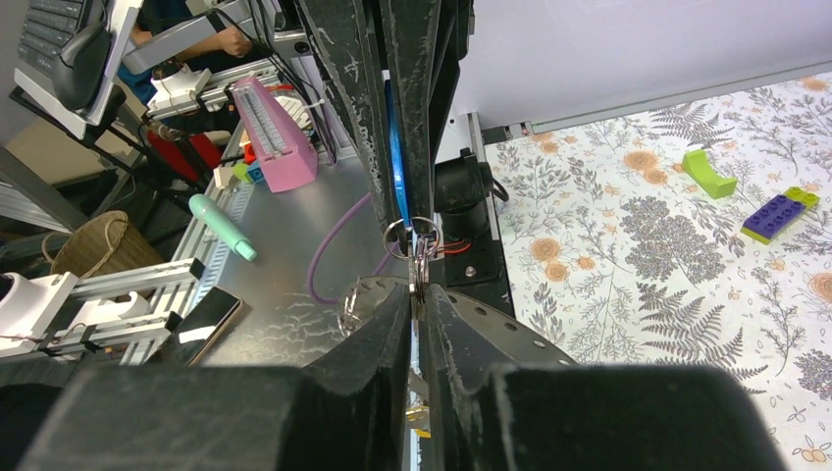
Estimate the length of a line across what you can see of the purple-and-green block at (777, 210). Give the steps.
Actual size ≈ 3.6 cm
Endpoints: (769, 201), (789, 225)
Size in pixels = √((789 − 769)² + (225 − 201)²) = 31 px
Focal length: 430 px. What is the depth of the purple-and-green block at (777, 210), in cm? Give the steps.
Distance from the camera = focal length × actual size / size in pixels = 430 × 3.6 / 31 = 49.9 cm
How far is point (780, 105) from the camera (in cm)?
64.3
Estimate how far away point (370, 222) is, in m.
0.702
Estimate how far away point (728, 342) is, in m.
0.440
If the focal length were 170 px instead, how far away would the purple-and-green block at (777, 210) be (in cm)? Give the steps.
Distance from the camera = focal length × actual size / size in pixels = 170 × 3.6 / 31 = 19.7 cm
